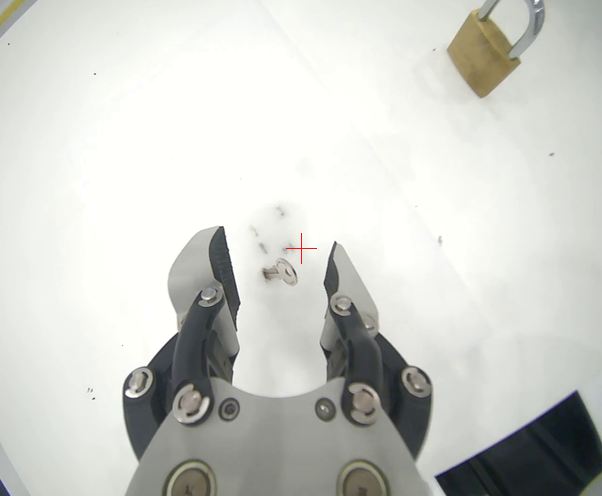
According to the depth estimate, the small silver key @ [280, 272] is 0.160 metres from the camera.
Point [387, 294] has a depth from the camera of 0.158 metres.
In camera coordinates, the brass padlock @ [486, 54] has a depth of 0.135 metres.
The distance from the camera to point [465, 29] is 0.137 metres.
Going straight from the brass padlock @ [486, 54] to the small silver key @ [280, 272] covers 0.191 metres.
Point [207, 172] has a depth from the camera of 0.166 metres.
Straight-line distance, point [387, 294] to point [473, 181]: 0.099 metres.
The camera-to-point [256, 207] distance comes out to 0.164 metres.
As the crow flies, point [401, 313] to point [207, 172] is 0.173 metres.
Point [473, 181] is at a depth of 0.159 metres.
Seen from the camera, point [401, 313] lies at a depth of 0.157 metres.
